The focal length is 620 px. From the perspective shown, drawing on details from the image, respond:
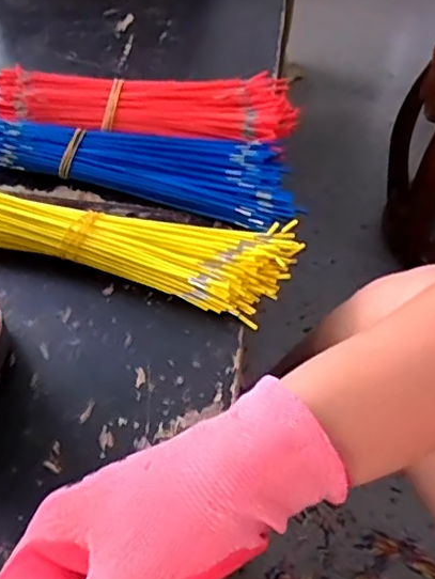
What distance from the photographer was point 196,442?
0.234 meters

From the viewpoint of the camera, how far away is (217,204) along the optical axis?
45.2cm

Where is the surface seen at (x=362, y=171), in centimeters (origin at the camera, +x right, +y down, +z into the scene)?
(30.9, -25.7, 135.3)

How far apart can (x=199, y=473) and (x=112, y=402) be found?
143 millimetres

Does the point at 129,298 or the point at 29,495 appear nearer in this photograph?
the point at 29,495

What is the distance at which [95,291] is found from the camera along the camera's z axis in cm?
40.8

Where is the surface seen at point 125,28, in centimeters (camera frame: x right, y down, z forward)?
(-9.8, -28.0, 64.1)

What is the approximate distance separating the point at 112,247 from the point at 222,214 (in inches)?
3.60

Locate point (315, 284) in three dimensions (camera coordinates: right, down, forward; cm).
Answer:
(17.3, -1.2, 113.2)

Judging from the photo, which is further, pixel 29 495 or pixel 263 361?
pixel 263 361

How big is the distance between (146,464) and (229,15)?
1.935ft

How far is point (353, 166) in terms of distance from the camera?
4.460 feet

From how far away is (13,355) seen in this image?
37.6 centimetres

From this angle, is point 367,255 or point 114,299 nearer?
point 114,299

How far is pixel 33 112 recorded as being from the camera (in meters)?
0.498

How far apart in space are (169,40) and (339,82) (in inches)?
41.26

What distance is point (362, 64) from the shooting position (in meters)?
1.581

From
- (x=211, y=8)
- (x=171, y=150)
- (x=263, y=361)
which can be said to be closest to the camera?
(x=171, y=150)

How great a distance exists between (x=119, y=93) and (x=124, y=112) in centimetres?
2.0

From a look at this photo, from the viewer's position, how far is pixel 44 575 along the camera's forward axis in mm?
233

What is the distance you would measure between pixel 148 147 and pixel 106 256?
113 millimetres

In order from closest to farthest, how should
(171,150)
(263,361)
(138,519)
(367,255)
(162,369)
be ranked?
(138,519)
(162,369)
(171,150)
(263,361)
(367,255)

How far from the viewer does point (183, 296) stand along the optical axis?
15.61 inches
